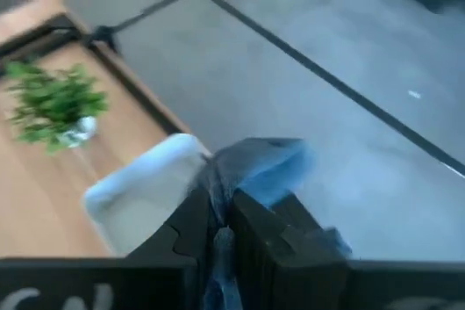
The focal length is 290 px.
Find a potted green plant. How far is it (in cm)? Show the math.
Position in the image: (61, 105)
Edges: (16, 107), (106, 107)
Span in pixels = 106 - 16 = 90 px
Actual span ≈ 14.0 cm
Distance from the camera = focal length * actual span / span in pixels = 290 * 14.0 / 90 = 45.1 cm
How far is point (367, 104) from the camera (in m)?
1.60
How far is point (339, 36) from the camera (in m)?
1.86
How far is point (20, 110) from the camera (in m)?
0.44
